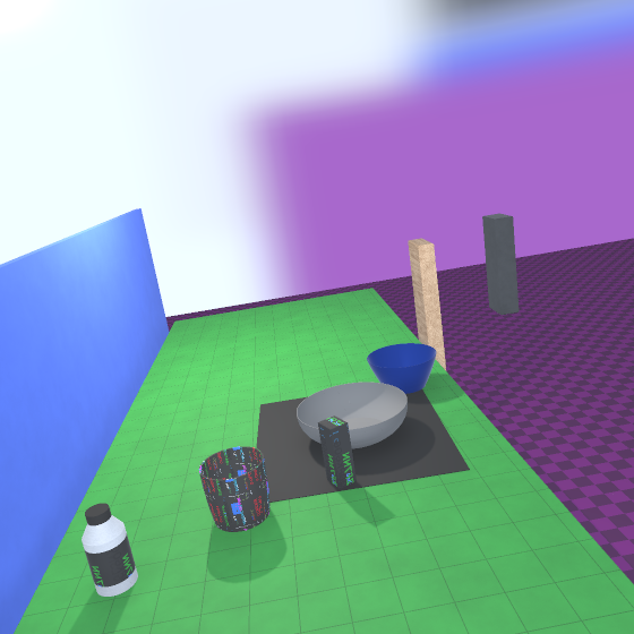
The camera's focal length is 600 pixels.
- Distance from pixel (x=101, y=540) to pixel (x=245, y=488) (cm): 19.5
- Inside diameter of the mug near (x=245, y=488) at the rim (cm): 9.0
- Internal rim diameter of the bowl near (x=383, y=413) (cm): 19.8
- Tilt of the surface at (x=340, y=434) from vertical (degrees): 0
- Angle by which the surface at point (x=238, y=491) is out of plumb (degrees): 2
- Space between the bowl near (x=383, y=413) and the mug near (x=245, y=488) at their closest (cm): 12.5
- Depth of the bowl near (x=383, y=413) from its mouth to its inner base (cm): 5.6
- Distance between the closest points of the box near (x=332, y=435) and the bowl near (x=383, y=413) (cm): 3.4
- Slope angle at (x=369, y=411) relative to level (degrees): 34
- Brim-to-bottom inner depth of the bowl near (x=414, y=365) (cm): 6.7
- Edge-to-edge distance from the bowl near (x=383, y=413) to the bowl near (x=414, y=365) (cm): 5.1
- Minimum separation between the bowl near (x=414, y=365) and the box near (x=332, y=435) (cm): 27.9
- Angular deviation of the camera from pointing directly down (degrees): 75
